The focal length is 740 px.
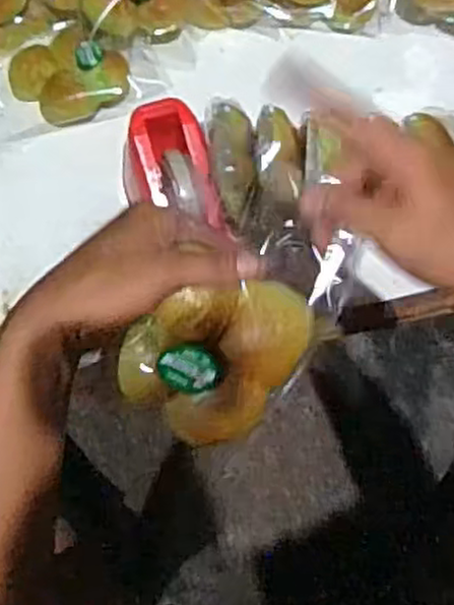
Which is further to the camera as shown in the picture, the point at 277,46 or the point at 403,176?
the point at 277,46

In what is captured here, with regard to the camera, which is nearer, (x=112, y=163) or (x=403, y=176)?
(x=403, y=176)

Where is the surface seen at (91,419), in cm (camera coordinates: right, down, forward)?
(-17.0, 14.7, 91.9)

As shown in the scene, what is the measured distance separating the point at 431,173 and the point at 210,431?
0.206 meters

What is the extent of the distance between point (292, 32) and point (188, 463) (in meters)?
0.517

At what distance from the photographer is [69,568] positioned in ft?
2.882

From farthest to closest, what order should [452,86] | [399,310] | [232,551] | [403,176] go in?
[232,551]
[452,86]
[399,310]
[403,176]

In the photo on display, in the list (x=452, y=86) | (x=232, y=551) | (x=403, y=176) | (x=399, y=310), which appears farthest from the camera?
(x=232, y=551)

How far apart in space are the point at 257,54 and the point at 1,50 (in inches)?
10.44

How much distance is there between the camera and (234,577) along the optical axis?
2.874 feet

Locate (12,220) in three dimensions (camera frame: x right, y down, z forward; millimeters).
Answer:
(-208, -80, 709)

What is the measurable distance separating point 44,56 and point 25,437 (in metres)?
0.490

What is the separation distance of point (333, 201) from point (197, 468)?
568 millimetres

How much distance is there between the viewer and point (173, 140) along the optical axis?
0.656 m

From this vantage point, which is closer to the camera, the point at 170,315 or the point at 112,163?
the point at 170,315

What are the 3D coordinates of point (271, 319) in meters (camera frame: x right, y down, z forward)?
(0.027, 0.011, 0.447)

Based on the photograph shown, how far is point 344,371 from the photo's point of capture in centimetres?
95.0

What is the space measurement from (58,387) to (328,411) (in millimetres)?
590

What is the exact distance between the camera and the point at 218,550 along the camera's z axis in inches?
34.90

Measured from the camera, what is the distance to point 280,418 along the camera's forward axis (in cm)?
92.9

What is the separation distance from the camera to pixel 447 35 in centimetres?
82.1

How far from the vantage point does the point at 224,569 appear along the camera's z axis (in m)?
0.880

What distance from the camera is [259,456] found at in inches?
36.03
